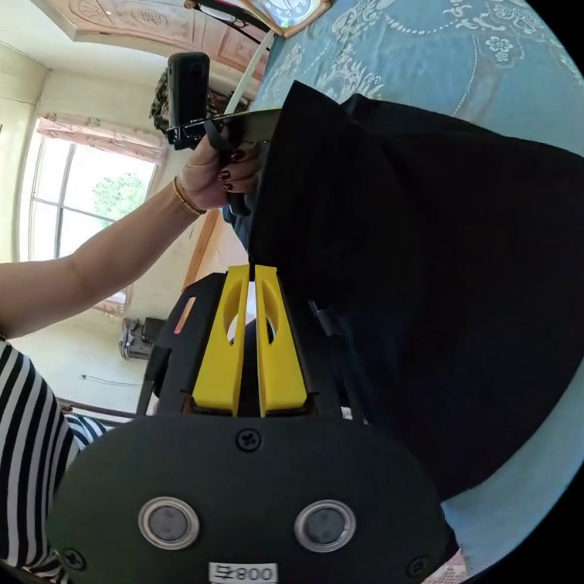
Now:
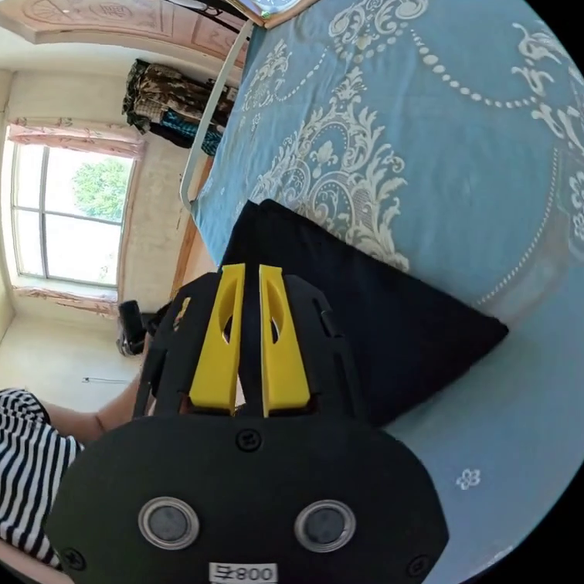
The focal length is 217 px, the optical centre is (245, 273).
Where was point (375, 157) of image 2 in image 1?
[362, 82]
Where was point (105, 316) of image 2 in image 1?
[111, 316]
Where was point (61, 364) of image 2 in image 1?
[60, 358]
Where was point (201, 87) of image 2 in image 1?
[223, 97]
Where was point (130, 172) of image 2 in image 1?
[151, 177]
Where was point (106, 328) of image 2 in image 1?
[111, 330]
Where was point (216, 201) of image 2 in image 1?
hidden
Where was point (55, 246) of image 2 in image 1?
[69, 242]
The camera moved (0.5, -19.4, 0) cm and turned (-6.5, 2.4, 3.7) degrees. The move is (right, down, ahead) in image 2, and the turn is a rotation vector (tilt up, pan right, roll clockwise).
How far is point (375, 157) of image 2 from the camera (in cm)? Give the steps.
Same point in image 1: (362, 82)
Lens distortion: too large to triangulate
Depth by eye ≈ 19.5 cm
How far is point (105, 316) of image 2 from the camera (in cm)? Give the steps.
Same point in image 1: (111, 316)
Lens distortion: too large to triangulate
Depth by eye ≈ 305.7 cm
